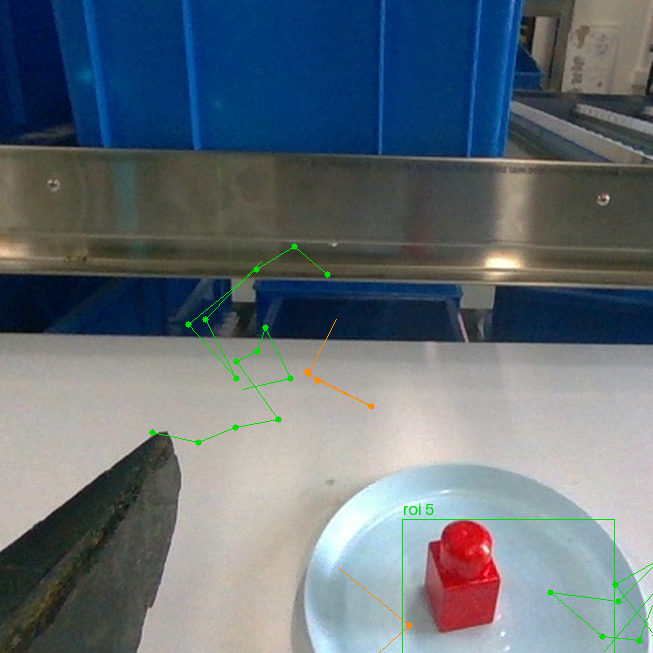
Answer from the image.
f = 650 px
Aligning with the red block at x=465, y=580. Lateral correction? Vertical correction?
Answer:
Right 2.6 centimetres / down 21.5 centimetres.
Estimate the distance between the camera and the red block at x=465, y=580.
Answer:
33.3 centimetres.
